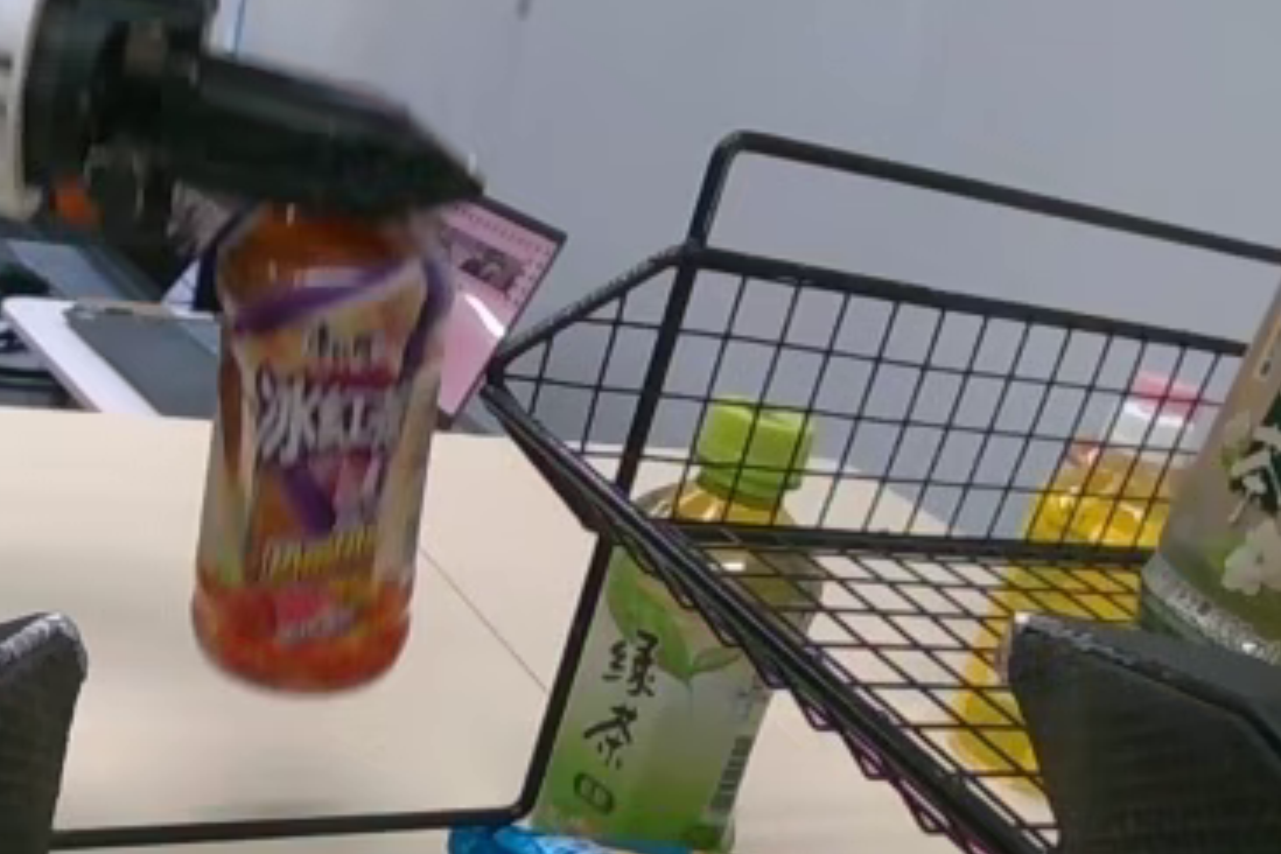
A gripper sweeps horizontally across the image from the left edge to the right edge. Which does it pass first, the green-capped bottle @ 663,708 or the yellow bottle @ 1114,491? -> The green-capped bottle
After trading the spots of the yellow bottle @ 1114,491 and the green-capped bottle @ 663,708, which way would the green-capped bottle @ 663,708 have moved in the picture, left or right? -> Right
